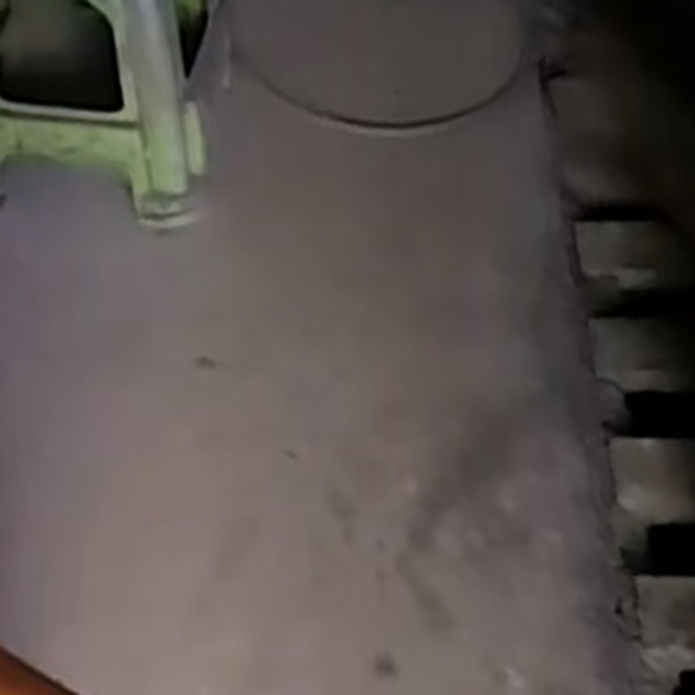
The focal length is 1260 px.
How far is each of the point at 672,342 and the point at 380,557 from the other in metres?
0.535

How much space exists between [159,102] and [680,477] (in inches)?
32.43

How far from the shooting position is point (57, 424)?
163.8 cm

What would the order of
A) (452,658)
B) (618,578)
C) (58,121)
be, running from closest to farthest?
(452,658) → (618,578) → (58,121)

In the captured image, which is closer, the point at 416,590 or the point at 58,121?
the point at 416,590

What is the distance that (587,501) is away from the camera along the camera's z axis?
154.1 centimetres

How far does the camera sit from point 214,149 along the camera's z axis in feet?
5.990

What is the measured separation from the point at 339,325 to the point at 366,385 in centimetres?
10.3

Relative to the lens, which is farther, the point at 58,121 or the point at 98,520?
the point at 58,121

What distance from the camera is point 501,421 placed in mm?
1616

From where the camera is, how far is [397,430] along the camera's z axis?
64.69 inches

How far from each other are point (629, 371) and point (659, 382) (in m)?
0.051

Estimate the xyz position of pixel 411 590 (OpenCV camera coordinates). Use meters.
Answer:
(0.074, 0.284, 1.476)

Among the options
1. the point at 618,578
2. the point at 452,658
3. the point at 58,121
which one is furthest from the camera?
the point at 58,121

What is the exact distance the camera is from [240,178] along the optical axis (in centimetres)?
183.7

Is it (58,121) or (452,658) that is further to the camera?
(58,121)

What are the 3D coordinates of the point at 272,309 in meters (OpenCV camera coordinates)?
(-0.105, -0.052, 1.736)

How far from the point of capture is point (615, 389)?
5.623ft

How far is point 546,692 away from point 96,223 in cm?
90.7

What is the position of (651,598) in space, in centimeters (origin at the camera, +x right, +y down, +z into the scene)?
(36.0, 29.9, 153.5)

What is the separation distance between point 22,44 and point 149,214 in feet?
1.177

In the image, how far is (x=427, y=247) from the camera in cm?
184.9

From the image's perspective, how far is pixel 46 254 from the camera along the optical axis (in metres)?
1.794
